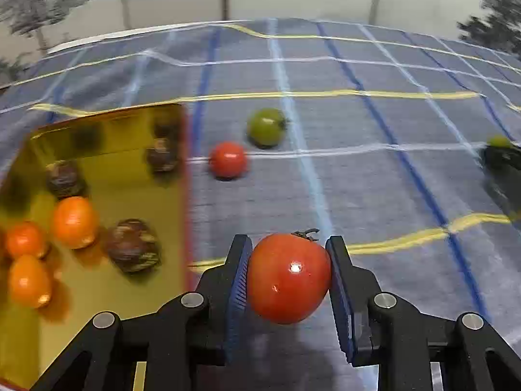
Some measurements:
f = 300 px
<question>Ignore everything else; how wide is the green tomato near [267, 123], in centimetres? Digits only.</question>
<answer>3.5</answer>
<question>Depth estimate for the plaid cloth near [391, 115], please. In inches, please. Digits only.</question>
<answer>13.5</answer>
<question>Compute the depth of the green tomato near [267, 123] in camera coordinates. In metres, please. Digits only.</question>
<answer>0.269</answer>
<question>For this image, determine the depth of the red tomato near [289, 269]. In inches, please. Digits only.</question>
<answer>3.7</answer>
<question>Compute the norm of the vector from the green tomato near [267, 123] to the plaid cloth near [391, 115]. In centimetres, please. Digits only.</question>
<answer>16.4</answer>
